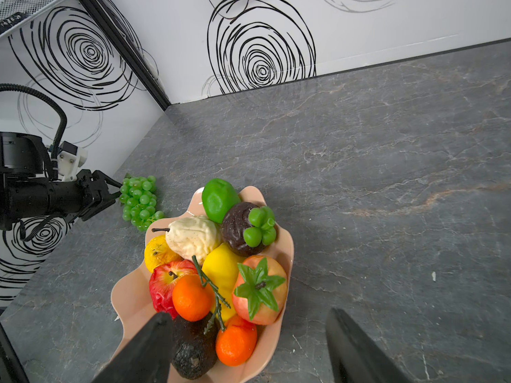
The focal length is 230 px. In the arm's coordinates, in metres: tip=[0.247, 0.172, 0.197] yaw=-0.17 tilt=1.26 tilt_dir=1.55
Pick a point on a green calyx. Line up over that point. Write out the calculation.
Green calyx: at (259, 284)
Where the gripper would land: (329, 377)
Gap right in the picture ≈ -0.028 m
Gap up in the picture ≈ 0.052 m
Picture right, in the arm's axes = (cos(yaw), sin(yaw)) = (cos(-0.17), sin(-0.17)) = (0.986, -0.169)
Picture up, in the arm's axes = (-sin(yaw), cos(yaw)) = (0.169, 0.986)
Move = gap right × picture right + gap up × picture up = -0.028 × (0.986, -0.169) + 0.052 × (0.169, 0.986) = (-0.019, 0.056) m
Target = tip + move = (0.247, 0.172) + (-0.019, 0.056) = (0.228, 0.228) m
Distance to move = √((-0.019)² + 0.056²) = 0.059 m
Already lined up (within 0.02 m)? 0.059 ≥ 0.02, so no
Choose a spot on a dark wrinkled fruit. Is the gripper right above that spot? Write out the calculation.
Dark wrinkled fruit: at (236, 223)
Where the gripper would land: (329, 377)
Gap right in the picture ≈ -0.056 m
Gap up in the picture ≈ 0.123 m
Picture right, in the arm's axes = (cos(yaw), sin(yaw)) = (cos(-0.17), sin(-0.17)) = (0.986, -0.169)
Picture up, in the arm's axes = (-sin(yaw), cos(yaw)) = (0.169, 0.986)
Move = gap right × picture right + gap up × picture up = -0.056 × (0.986, -0.169) + 0.123 × (0.169, 0.986) = (-0.034, 0.131) m
Target = tip + move = (0.247, 0.172) + (-0.034, 0.131) = (0.213, 0.303) m
Distance to move = √((-0.034)² + 0.131²) = 0.135 m
Lined up (within 0.02 m)? 0.135 ≥ 0.02, so no
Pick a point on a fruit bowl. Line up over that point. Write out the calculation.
Fruit bowl: at (131, 296)
Where the gripper would land: (329, 377)
Gap right in the picture ≈ -0.235 m
Gap up in the picture ≈ 0.091 m
Picture right, in the arm's axes = (cos(yaw), sin(yaw)) = (cos(-0.17), sin(-0.17)) = (0.986, -0.169)
Picture up, in the arm's axes = (-sin(yaw), cos(yaw)) = (0.169, 0.986)
Move = gap right × picture right + gap up × picture up = -0.235 × (0.986, -0.169) + 0.091 × (0.169, 0.986) = (-0.216, 0.129) m
Target = tip + move = (0.247, 0.172) + (-0.216, 0.129) = (0.031, 0.301) m
Distance to move = √((-0.216)² + 0.129²) = 0.252 m
Already lined up (within 0.02 m)? 0.252 ≥ 0.02, so no
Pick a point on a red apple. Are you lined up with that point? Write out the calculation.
Red apple: at (165, 276)
Where the gripper would land: (329, 377)
Gap right in the picture ≈ -0.162 m
Gap up in the picture ≈ 0.096 m
Picture right, in the arm's axes = (cos(yaw), sin(yaw)) = (cos(-0.17), sin(-0.17)) = (0.986, -0.169)
Picture up, in the arm's axes = (-sin(yaw), cos(yaw)) = (0.169, 0.986)
Move = gap right × picture right + gap up × picture up = -0.162 × (0.986, -0.169) + 0.096 × (0.169, 0.986) = (-0.144, 0.122) m
Target = tip + move = (0.247, 0.172) + (-0.144, 0.122) = (0.103, 0.294) m
Distance to move = √((-0.144)² + 0.122²) = 0.189 m
Lined up (within 0.02 m)? 0.189 ≥ 0.02, so no
